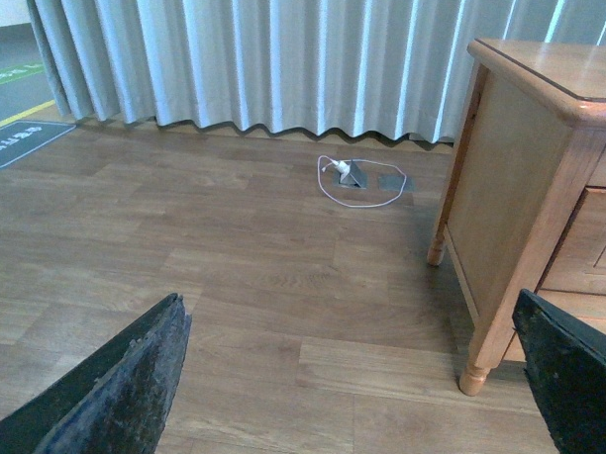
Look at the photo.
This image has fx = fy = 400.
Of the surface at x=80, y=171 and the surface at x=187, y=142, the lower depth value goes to the surface at x=80, y=171.
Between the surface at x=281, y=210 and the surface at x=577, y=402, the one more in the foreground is the surface at x=577, y=402.
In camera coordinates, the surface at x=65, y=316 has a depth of 0.83 m.
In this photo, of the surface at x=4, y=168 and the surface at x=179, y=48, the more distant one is the surface at x=179, y=48.
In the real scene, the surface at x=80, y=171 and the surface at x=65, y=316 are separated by 0.71 m, point to point.
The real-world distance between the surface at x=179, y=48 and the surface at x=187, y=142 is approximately 0.37 m.
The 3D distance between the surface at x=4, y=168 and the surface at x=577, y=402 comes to 1.70 m.
